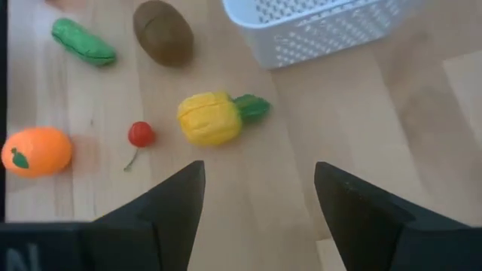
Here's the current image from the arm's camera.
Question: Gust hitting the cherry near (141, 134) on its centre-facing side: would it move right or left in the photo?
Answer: left

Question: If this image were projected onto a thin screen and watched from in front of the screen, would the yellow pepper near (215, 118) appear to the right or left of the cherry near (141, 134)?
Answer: right

